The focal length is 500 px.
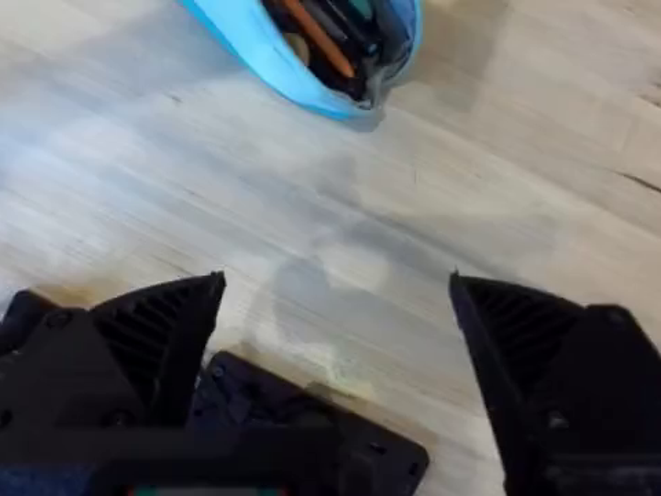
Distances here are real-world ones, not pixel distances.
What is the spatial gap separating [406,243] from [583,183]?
150mm

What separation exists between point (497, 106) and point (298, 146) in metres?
0.163

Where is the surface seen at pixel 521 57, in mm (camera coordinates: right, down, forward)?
(152, -152, 398)

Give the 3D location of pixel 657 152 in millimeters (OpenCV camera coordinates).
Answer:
(263, -77, 403)

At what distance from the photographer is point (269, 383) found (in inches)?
16.47

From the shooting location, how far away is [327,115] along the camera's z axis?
398 millimetres

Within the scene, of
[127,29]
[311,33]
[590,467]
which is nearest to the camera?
[590,467]

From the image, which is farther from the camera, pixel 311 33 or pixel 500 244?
pixel 500 244

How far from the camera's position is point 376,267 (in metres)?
0.416

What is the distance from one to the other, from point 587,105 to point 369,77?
180 millimetres

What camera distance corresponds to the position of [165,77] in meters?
0.404

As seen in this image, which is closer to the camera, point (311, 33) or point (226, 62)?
point (311, 33)

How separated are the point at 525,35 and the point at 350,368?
30.5cm

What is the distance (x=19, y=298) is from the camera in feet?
1.363

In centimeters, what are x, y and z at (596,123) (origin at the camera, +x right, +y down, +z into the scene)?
(21.4, -10.0, 40.2)

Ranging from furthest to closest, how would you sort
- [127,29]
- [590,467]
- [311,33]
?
[127,29] > [311,33] > [590,467]

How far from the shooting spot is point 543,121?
402 mm

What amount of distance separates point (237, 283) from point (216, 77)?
167 millimetres

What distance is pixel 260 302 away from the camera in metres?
0.421

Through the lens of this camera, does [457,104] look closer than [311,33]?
No

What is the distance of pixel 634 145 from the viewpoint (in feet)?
1.321

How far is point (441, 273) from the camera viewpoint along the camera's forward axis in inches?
16.36

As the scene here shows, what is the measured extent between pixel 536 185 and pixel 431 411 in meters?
0.207
